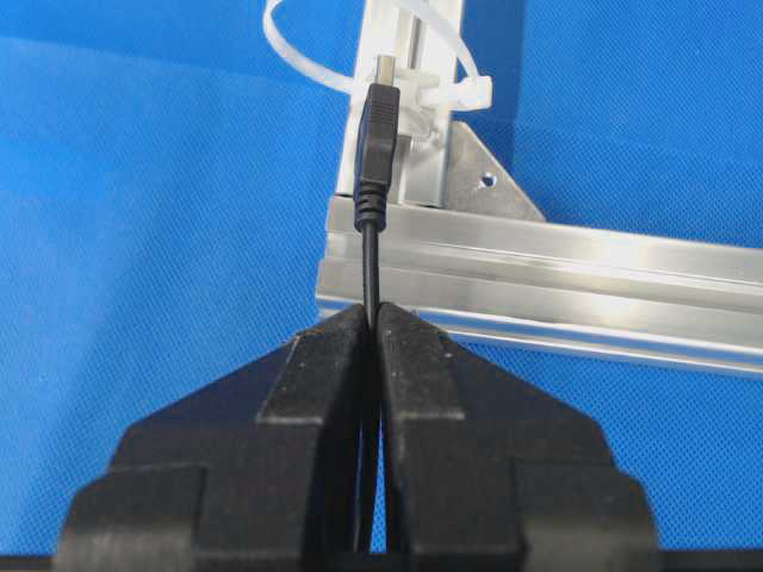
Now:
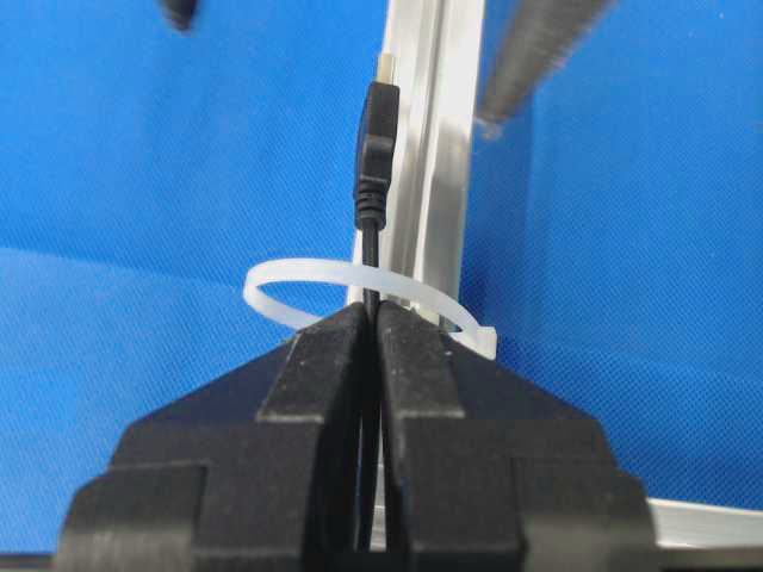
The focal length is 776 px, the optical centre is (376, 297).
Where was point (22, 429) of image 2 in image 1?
[59, 198]
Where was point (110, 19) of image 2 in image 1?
out of view
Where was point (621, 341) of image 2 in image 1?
[618, 124]
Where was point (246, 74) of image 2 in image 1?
out of view
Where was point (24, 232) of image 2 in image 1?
[55, 28]
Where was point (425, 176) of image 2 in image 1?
out of view
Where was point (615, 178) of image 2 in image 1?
out of view
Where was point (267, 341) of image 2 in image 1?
[285, 123]
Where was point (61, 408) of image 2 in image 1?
[94, 180]
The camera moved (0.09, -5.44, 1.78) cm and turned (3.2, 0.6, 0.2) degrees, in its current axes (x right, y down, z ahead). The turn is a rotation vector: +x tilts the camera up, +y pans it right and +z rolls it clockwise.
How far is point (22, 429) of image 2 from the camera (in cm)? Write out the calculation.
Match in image 1: (59, 198)
Lens distortion: small
Corrected for the turn = (59, 198) rotated by (-3.2, -0.6, -0.2) degrees = (51, 243)
Parallax in y = 243 − 429 = -186 px
Pixels from centre = 243 − 297 = -54 px
Depth = (focal length × move down − pixels from centre × move ahead) ÷ parallax = (776 × (-5.44) − (-54) × 1.78) ÷ (-186) = (-4221.44 − (-96.12)) ÷ (-186) = -4125.32 ÷ (-186) = 22.2 cm
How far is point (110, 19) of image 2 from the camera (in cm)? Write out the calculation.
Match in image 1: out of view, so can't triangulate
Depth by eye ≈ 27.1 cm
